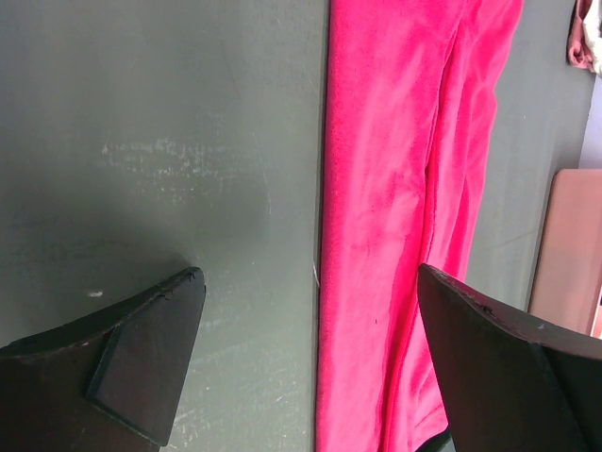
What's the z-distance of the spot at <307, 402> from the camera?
0.222 m

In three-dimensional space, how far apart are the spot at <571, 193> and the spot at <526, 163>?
0.145 m

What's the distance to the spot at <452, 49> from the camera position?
0.240 m

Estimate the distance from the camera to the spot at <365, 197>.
0.217 m

